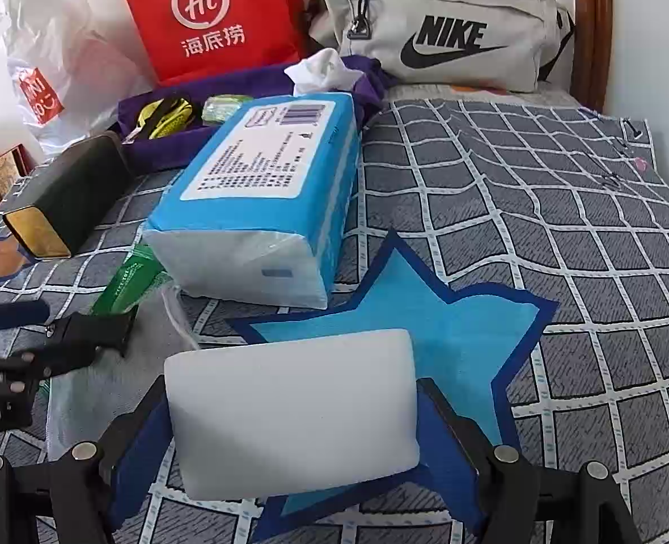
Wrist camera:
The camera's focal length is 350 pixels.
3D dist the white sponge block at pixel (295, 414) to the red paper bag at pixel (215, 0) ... 0.494m
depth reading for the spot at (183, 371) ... 0.098m
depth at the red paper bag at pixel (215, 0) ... 0.342m
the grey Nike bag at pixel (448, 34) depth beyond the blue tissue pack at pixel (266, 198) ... 0.192m
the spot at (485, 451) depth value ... 0.072m
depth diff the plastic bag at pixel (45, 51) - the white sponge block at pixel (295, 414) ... 0.191m
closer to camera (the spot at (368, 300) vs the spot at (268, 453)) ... the spot at (268, 453)
